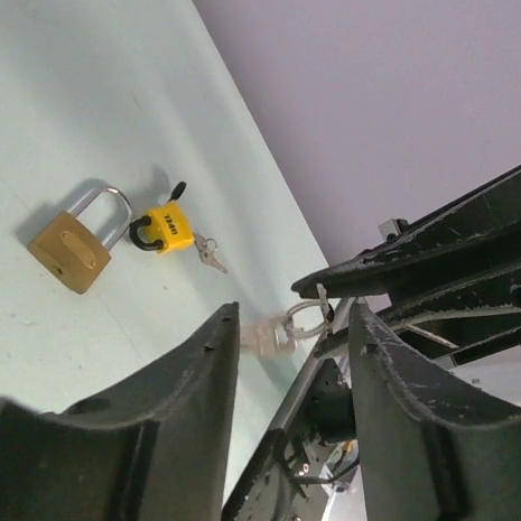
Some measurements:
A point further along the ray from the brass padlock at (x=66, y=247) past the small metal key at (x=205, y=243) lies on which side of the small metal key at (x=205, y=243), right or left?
right
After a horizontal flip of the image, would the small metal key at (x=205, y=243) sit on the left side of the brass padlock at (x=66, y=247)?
yes
